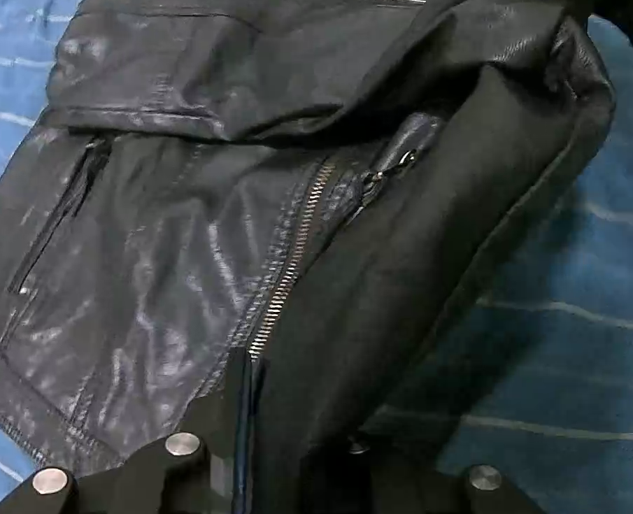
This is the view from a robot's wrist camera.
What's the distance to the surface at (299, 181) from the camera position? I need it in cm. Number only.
20.9
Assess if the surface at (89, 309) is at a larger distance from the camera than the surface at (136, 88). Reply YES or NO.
NO
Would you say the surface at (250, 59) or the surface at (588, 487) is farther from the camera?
surface at (250, 59)
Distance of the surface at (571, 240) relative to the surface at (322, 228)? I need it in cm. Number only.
13.2
